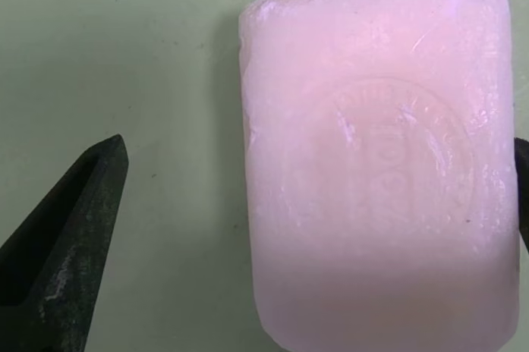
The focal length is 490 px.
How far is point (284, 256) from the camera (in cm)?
10.7
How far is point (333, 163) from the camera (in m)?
0.104
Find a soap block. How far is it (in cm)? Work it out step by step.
Pixel: (376, 71)
Endpoints: (246, 174), (513, 163)
Span in the image = sqrt((513 - 246)^2 + (174 - 163)^2) = 267 px
True span: about 5.6 cm
Distance from the camera = focal length * true span / span in the image = 490 * 5.6 / 267 = 10.3 cm
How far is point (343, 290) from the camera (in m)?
0.106
